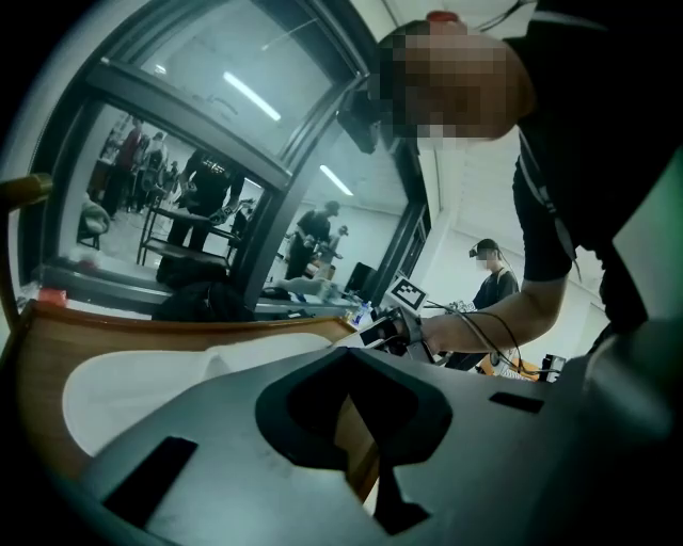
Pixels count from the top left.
Question: hey which is further back, point (271,291) or point (250,324)
Answer: point (271,291)

Question: Going by depth from the camera, is point (425,225) the nearer one relative to point (384,150)?
Answer: Nope.

Question: At what distance from the camera does point (215,283) appear in feet? Number only.
Answer: 1.7

